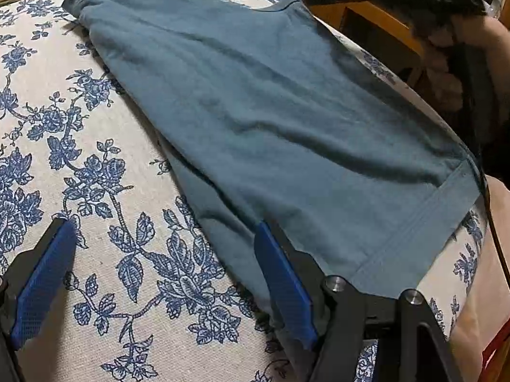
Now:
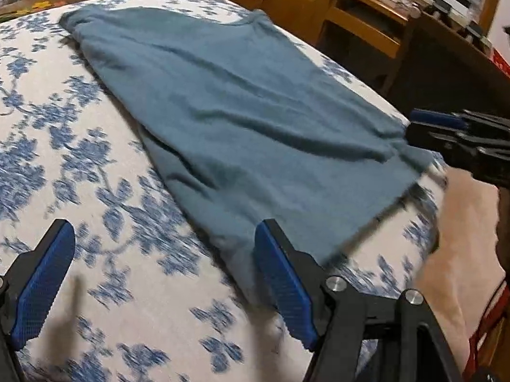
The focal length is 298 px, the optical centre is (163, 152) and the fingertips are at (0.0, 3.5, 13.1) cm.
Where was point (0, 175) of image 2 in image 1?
out of view
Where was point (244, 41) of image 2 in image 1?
[279, 31]
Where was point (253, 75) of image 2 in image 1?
[293, 72]
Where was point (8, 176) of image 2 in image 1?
out of view
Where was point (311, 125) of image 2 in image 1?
[366, 140]
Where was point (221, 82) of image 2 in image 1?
[257, 80]
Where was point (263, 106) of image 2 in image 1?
[310, 113]
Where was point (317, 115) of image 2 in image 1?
[369, 126]
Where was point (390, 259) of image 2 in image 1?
[440, 301]
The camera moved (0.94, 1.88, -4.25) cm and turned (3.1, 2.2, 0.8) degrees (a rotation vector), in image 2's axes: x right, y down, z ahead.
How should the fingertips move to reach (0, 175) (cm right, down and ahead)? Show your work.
Same point in image 1: out of view, so can't triangulate
Estimated depth ≈ 16.6 cm
Right of the camera ≈ -10.2 cm
Down from the camera ≈ 1.4 cm
Offset = (right, down, depth) − fingertips = (-10.2, 1.4, 16.6) − (0.0, 3.5, 13.1) = (-10.2, -2.1, 3.5) cm
Is that point where the fingertips would close? no
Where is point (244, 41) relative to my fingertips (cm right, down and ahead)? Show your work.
Same point in image 1: (279, 31)
Lens distortion: too large to triangulate
Estimated depth ≈ 27.6 cm
Right of the camera ≈ 8.1 cm
Down from the camera ≈ -11.1 cm
Offset = (right, down, depth) − fingertips = (8.1, -11.1, 27.6) − (0.0, 3.5, 13.1) = (8.1, -14.6, 14.5) cm
Is that point where the fingertips would close? no
